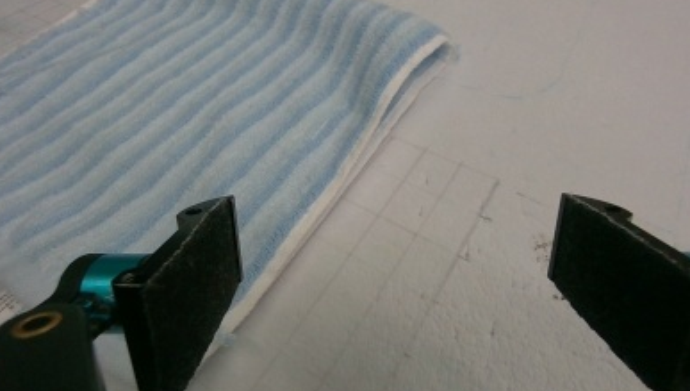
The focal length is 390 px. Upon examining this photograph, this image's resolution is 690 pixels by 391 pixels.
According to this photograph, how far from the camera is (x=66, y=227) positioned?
18.2 cm

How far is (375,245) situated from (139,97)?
7.01 inches

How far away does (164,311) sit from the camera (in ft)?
0.224

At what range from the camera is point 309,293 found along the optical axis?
0.156 meters

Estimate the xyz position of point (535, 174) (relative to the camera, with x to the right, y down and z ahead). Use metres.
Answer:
(0.093, -0.010, 0.186)

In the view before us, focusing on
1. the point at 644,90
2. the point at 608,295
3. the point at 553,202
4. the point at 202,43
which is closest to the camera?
the point at 608,295

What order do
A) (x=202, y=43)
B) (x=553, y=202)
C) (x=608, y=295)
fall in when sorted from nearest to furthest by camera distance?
(x=608, y=295) < (x=553, y=202) < (x=202, y=43)

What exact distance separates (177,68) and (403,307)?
8.43 inches

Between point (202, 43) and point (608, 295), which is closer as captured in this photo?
point (608, 295)

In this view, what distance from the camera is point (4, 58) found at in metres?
0.279

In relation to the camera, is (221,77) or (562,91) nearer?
(562,91)

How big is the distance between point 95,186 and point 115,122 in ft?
0.163

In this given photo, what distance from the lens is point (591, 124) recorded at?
20.5 cm

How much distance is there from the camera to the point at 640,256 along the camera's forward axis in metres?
0.070

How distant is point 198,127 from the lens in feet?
0.723

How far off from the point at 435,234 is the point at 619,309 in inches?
3.74

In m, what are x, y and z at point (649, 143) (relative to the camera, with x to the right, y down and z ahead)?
(0.156, -0.027, 0.194)

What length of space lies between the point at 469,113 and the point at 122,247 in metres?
0.187

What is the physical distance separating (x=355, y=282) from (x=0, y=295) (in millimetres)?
148

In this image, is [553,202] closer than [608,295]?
No

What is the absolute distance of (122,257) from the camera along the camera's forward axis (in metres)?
0.077

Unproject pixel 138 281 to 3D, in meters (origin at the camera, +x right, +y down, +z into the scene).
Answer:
(-0.034, 0.014, 0.065)

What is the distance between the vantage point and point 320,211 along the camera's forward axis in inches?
7.06
